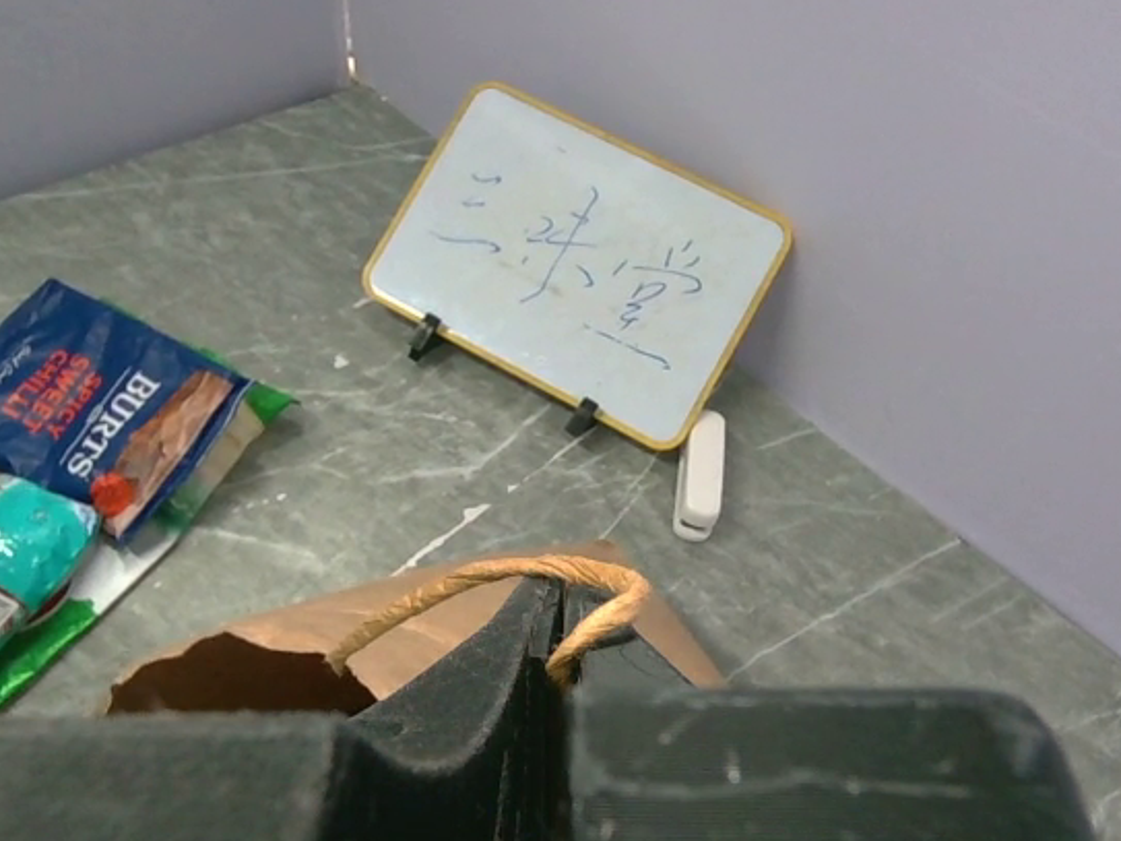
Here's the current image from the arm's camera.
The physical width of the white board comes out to 20.7 cm.
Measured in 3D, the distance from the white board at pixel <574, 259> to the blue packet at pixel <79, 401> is 37.2 cm.
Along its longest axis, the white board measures 29.7 cm.
